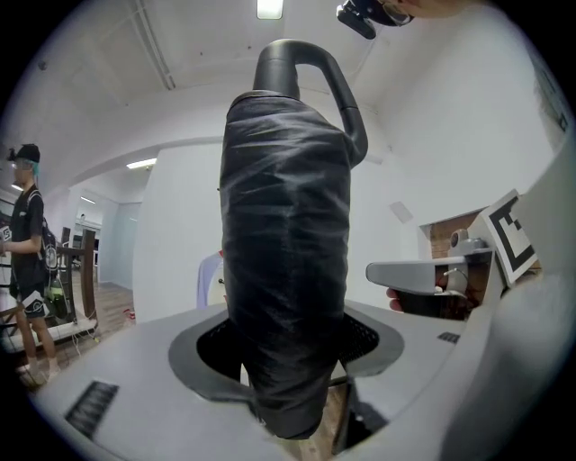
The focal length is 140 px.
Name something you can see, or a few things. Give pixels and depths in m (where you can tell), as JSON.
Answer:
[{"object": "person", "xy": [25, 252]}, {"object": "folded black umbrella", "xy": [289, 225], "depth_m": 0.055}, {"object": "curved handle", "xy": [309, 51]}]

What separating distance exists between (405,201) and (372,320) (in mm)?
1570

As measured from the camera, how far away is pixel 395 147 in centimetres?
120.2

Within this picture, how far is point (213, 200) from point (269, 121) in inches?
43.81

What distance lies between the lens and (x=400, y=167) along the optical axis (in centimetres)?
115.3

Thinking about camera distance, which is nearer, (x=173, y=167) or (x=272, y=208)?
(x=272, y=208)

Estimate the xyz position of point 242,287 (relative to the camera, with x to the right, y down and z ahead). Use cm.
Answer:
(-2.2, 2.7, 5.9)

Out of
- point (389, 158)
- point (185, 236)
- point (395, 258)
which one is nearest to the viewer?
point (185, 236)

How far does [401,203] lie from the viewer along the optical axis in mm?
1069

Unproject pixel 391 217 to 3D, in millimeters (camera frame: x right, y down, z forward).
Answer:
(1017, -131, 1142)

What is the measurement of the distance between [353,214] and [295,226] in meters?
1.178

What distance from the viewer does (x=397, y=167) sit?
3.926 feet

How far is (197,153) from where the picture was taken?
1063 millimetres

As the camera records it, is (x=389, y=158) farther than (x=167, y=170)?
Yes

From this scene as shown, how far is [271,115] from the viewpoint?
57 millimetres

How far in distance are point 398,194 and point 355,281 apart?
1.036 meters

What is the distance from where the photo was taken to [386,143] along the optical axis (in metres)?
1.303

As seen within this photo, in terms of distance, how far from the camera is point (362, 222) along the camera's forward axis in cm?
108.3
